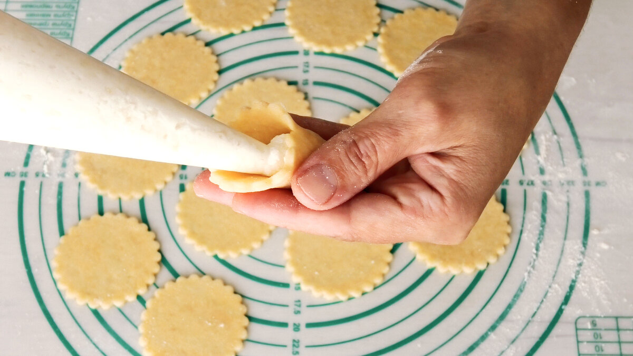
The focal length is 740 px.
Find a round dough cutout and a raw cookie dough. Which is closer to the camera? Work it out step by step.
Round dough cutout: at (107, 261), depth ≈ 47.4 cm
Raw cookie dough: at (265, 132), depth ≈ 36.7 cm
Comparison: 36.7 < 47.4
Closer to the camera: raw cookie dough
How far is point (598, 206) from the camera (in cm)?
48.5
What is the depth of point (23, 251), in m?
0.483
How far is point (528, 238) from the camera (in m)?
0.480
